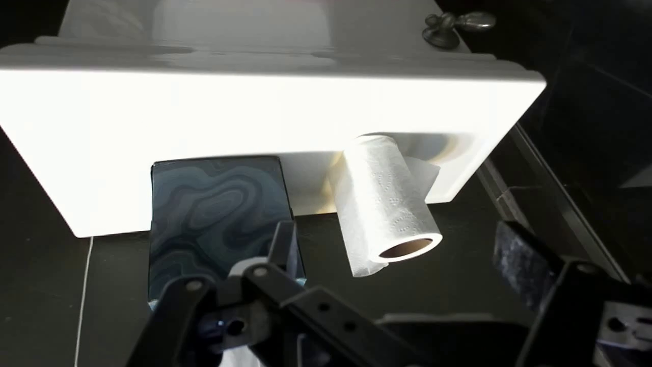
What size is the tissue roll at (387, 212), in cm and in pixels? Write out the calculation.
True span ≈ 12.1 cm
Endpoints: (384, 135), (390, 262)
Span in pixels = √((390 - 384)² + (262 - 135)²) = 127 px
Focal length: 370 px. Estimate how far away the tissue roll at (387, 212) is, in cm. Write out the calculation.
Distance from the camera = focal length · true span / span in pixels = 370 · 12.1 / 127 = 35.3 cm
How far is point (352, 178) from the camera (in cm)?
35.7
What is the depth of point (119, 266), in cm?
40.4
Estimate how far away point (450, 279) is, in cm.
47.1
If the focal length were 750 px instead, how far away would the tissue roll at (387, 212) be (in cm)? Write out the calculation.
Distance from the camera = focal length · true span / span in pixels = 750 · 12.1 / 127 = 71.5 cm
